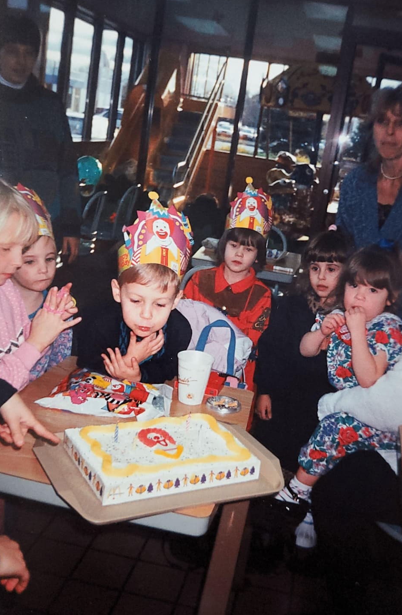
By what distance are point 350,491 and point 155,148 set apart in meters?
1.42

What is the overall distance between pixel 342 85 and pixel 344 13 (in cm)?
43

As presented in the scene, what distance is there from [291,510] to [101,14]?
1.65 metres

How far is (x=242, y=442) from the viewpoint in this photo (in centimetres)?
110

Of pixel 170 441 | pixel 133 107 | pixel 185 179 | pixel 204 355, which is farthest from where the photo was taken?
pixel 185 179

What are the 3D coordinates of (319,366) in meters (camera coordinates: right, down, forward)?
(0.38, 0.19, 1.77)

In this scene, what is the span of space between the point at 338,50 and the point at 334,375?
121 centimetres

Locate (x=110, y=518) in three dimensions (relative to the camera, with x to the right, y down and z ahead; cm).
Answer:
(-14, 32, 86)

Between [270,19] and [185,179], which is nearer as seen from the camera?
[270,19]

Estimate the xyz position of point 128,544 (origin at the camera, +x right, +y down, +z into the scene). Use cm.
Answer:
(-23, 74, 175)

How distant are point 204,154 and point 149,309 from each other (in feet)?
3.38

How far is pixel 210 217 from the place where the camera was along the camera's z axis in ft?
7.67

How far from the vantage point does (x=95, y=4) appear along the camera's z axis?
5.40 ft

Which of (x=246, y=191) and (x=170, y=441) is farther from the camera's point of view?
(x=246, y=191)

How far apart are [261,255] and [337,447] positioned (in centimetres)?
82

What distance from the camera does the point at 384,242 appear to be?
1.73 meters

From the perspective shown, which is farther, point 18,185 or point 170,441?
point 18,185

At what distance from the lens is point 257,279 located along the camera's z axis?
220 centimetres

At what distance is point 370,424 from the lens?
1665mm

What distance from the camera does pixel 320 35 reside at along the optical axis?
1.99m

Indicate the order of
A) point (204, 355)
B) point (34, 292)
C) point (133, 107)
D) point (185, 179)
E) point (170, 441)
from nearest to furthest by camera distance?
point (170, 441), point (204, 355), point (34, 292), point (133, 107), point (185, 179)

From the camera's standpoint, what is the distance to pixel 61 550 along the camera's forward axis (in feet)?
5.53

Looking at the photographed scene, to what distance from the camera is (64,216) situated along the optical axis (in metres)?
1.78
